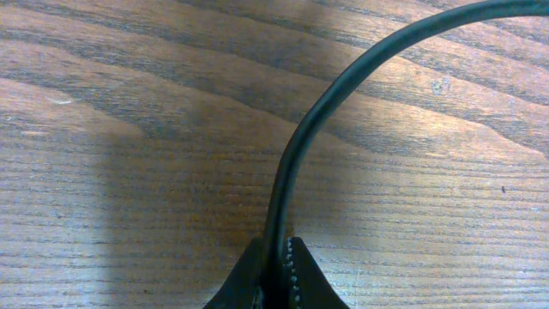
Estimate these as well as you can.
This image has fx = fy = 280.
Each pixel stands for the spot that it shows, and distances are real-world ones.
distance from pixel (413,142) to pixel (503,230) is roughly 5.7 cm
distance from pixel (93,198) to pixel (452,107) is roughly 13.4 cm
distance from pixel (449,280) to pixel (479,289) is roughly 1.6 cm
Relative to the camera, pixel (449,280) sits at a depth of 11.3 cm.
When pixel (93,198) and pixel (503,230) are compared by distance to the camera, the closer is pixel (93,198).
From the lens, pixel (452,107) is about 10.9 cm away.
